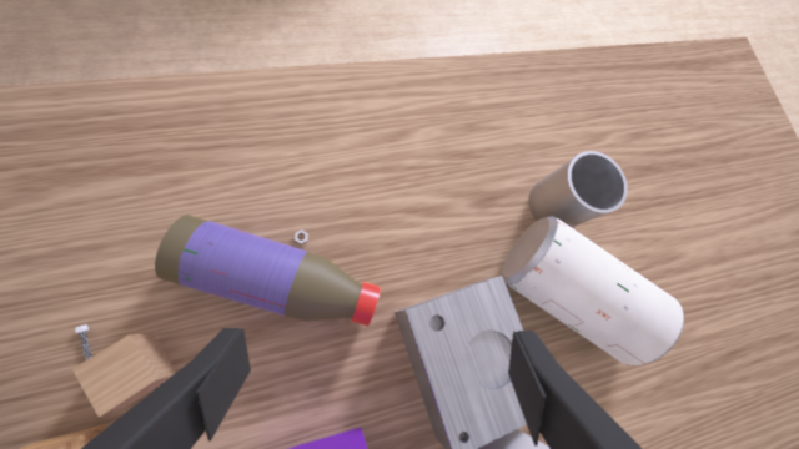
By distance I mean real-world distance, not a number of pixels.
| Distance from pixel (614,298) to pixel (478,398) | 0.121 m |
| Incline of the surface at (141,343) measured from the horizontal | 89° |
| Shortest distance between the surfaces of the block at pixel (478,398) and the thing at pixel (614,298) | 0.011 m |
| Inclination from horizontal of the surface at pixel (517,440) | 90° |
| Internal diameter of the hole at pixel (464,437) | 0.007 m |
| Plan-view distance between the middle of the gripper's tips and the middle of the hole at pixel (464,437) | 0.094 m |
